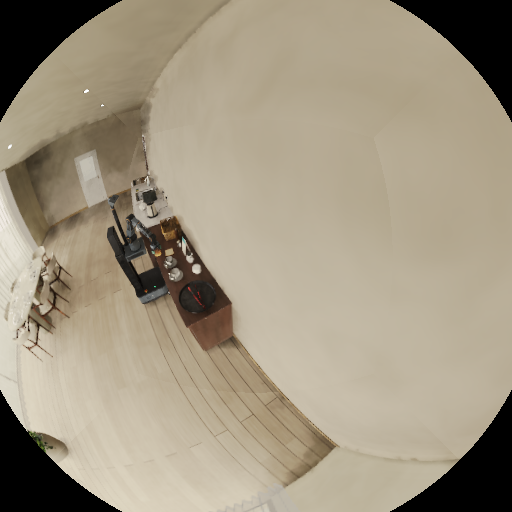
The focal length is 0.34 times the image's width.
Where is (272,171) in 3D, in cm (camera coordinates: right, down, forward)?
(5.7, -29.2, 55.1)

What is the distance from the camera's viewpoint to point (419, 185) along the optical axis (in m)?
0.220

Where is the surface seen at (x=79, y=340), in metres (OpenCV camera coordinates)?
(-2.811, 1.346, 1.490)

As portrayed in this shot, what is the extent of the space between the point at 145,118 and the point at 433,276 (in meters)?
5.280

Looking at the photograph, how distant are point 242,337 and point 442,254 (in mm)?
1917

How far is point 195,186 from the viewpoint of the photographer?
3.988 ft

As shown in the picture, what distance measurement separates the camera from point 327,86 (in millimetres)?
257

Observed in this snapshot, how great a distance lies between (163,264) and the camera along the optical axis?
1713 millimetres

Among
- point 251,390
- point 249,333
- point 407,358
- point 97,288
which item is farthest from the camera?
point 97,288

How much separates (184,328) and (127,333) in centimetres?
91.9

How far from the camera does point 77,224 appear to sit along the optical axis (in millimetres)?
3504

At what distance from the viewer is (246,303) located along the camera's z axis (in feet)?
4.076

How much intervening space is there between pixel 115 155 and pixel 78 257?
3.891 meters

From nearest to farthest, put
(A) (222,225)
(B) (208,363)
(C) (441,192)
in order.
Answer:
(C) (441,192) → (A) (222,225) → (B) (208,363)

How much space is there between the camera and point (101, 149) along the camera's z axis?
3456 millimetres

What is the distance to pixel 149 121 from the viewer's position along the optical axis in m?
2.291

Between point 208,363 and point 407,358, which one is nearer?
point 407,358

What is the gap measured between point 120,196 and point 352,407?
763.5 cm

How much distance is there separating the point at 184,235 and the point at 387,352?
7.354ft

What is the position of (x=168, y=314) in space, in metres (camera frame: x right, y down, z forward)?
(-1.271, 0.849, 2.210)

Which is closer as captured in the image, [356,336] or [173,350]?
[356,336]

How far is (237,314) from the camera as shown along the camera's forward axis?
156.3 cm

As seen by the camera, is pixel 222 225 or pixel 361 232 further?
pixel 222 225
